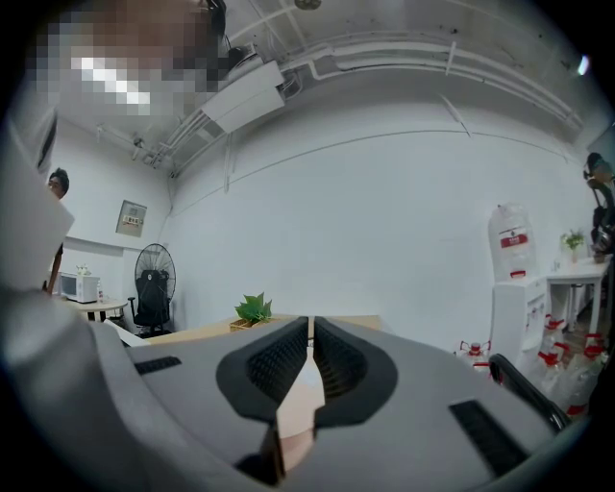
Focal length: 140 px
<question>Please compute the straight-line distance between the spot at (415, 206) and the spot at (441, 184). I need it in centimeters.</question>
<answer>Around 29.8 centimeters.</answer>
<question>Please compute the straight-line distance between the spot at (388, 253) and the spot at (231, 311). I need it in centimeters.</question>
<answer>Around 147.3 centimeters.</answer>
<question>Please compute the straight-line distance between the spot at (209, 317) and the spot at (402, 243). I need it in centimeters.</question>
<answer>Around 201.7 centimeters.</answer>
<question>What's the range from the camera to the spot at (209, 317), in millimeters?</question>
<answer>Roughly 1361 millimeters from the viewpoint.</answer>
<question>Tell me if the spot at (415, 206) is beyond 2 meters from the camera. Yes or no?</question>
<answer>no</answer>
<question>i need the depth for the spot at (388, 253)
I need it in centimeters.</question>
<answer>Its depth is about 87.9 centimeters.</answer>
